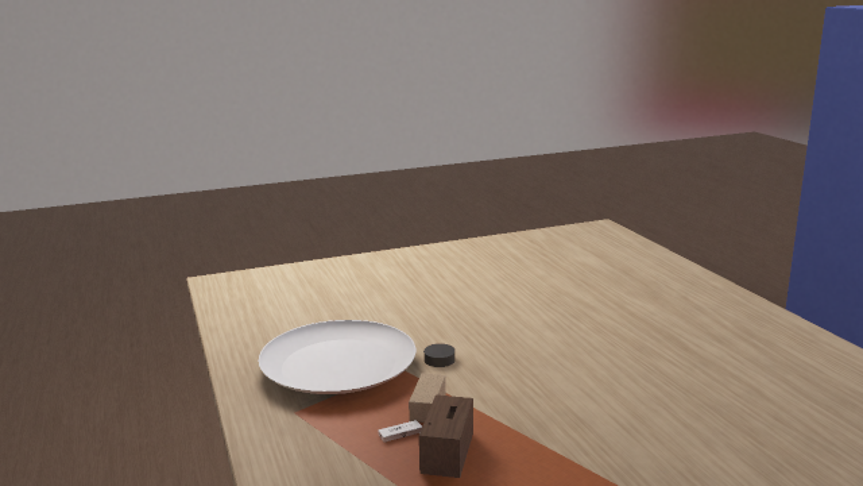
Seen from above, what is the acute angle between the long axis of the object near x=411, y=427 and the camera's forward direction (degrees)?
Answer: 66
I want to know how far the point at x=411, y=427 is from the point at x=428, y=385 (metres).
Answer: 0.085
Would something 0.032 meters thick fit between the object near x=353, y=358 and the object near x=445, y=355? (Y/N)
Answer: N
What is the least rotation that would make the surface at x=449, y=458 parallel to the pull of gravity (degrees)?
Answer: 0
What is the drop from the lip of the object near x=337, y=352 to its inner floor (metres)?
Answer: 0.022
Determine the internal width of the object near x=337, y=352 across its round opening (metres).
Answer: 0.256
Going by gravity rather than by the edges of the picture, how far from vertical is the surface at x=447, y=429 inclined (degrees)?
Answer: 90
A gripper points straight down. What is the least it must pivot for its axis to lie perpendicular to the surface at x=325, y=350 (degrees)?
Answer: 0
